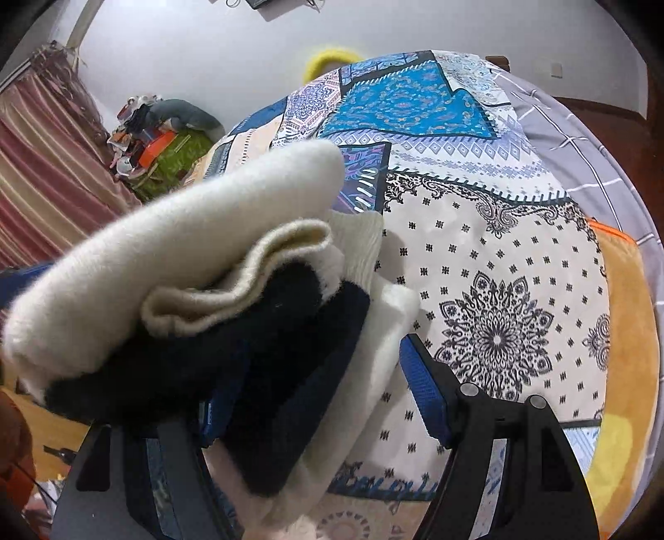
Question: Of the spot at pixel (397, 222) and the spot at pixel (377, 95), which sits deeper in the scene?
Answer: The spot at pixel (377, 95)

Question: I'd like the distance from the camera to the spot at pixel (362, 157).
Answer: 25.3 centimeters

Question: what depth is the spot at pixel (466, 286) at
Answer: 18.2 centimeters

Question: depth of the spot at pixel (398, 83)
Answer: 37.9 centimeters

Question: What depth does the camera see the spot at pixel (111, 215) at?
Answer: 133.0 centimeters

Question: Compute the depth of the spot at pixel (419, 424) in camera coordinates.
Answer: 12.7 centimeters

